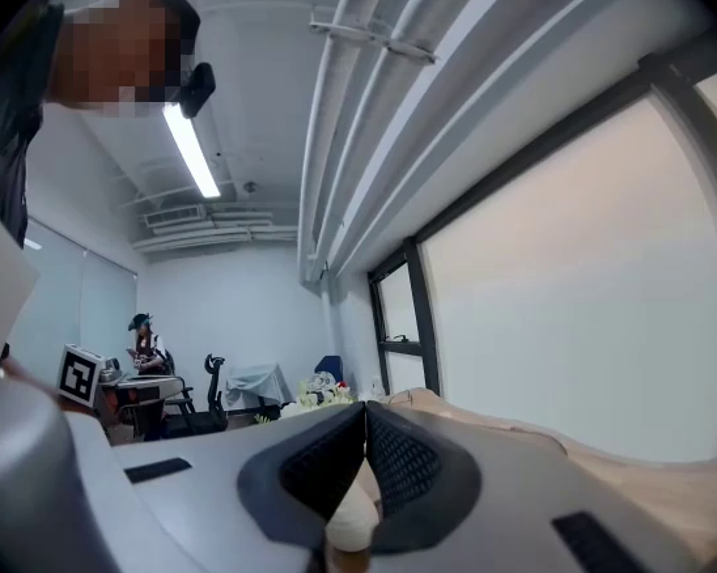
Of the spot at column 293, row 323 and the spot at column 407, row 352, the lower depth value goes to the spot at column 407, row 352.
In camera coordinates, the spot at column 213, row 361 has a depth of 1.59 metres.
The spot at column 309, row 334 sits 2.84 metres from the camera.
Depth comparison of the spot at column 457, row 140 and the spot at column 338, row 304: the farther is the spot at column 338, row 304.
In camera coordinates, the spot at column 280, row 295 has a depth of 2.88 metres.
The vector from the spot at column 293, row 323 to the spot at column 309, row 334 has a length of 0.28 metres.
